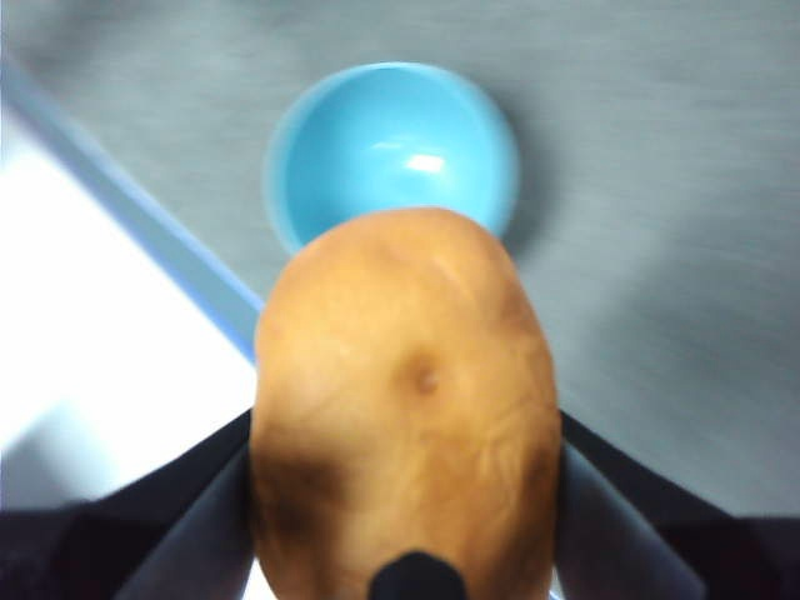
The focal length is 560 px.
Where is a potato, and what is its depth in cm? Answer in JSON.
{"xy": [403, 414], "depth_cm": 8.5}
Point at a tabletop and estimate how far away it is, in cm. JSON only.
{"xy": [663, 188], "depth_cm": 30.9}
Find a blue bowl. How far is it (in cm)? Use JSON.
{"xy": [390, 150], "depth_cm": 33.0}
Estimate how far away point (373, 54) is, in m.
0.354
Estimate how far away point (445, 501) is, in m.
0.083
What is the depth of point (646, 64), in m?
0.320
